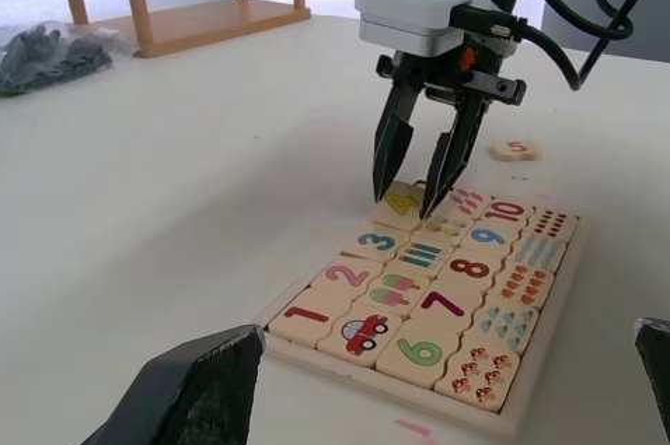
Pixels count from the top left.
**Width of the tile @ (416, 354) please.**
Roughly 2.6 cm

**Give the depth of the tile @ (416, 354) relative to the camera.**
Roughly 24.1 cm

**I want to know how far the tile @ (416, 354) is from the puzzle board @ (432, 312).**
Roughly 3.1 cm

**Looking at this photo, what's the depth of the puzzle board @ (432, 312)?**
Roughly 26.5 cm

